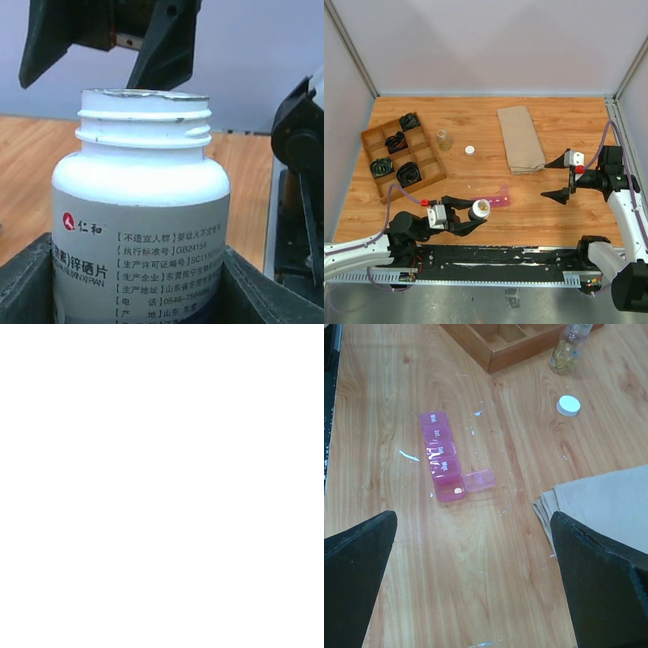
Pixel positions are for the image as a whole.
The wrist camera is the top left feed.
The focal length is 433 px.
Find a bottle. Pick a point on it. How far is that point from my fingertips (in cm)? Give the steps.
Where the fingertips would meet: pixel (137, 249), depth ≈ 14.9 cm
Bottle: pixel (141, 258), depth ≈ 10.3 cm
Forward = object depth − fingertip depth = 10.3 − 14.9 = -4.6 cm
Right of the fingertips ≈ 0.1 cm
Down from the fingertips ≈ -0.3 cm
Straight-line distance = √(forward² + right² + down²) = √((-4.6)² + 0.1² + (-0.3)²) = 4.6 cm
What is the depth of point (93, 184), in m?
0.104
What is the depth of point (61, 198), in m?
0.110
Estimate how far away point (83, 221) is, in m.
0.105
